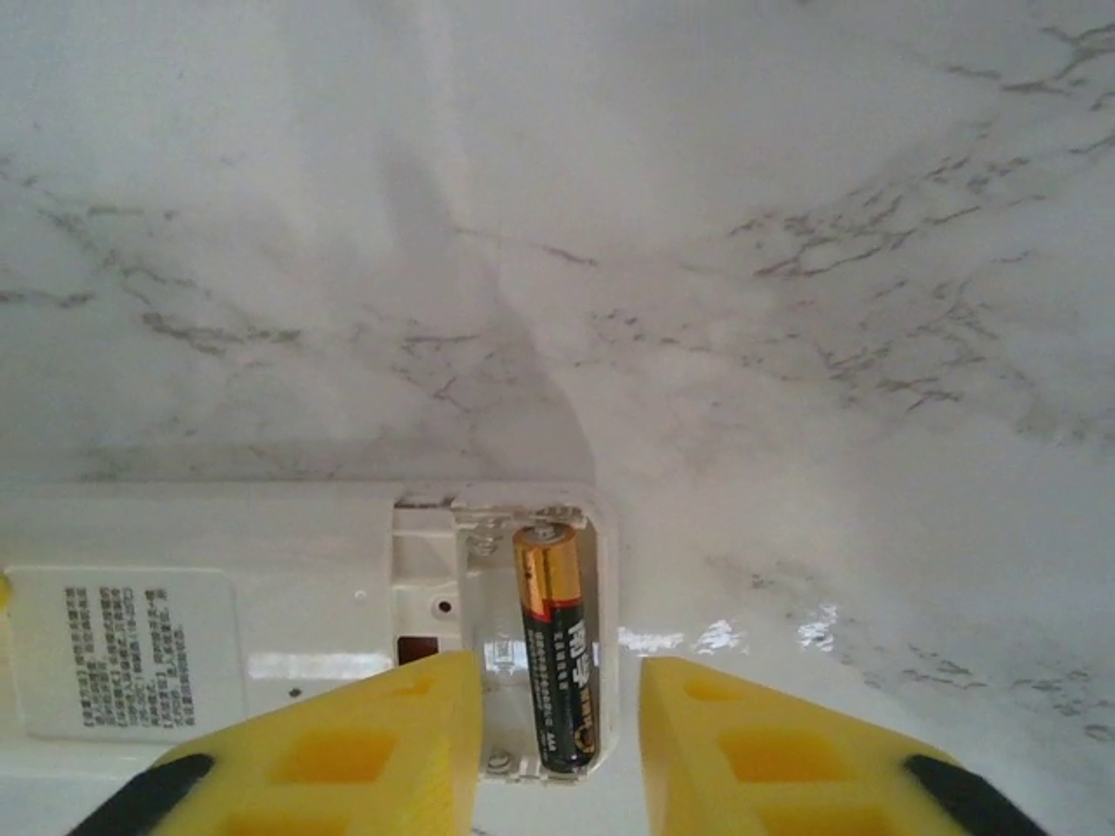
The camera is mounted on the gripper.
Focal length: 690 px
How broad is the black-and-gold battery, in inches? Digits only.
0.4
